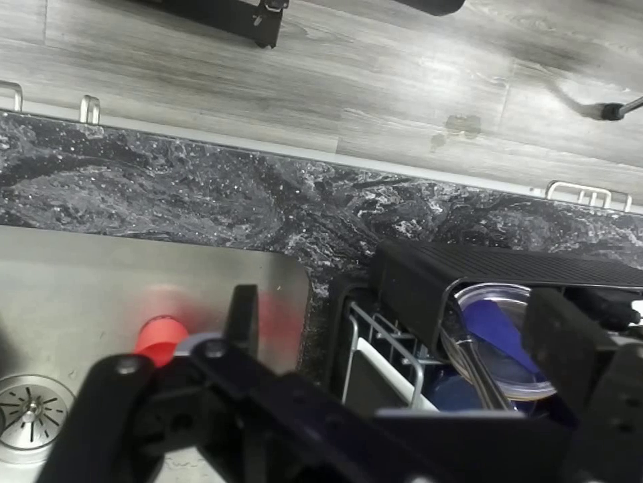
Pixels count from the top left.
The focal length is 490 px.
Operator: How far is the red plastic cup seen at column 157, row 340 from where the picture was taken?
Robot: Around 50.6 centimeters
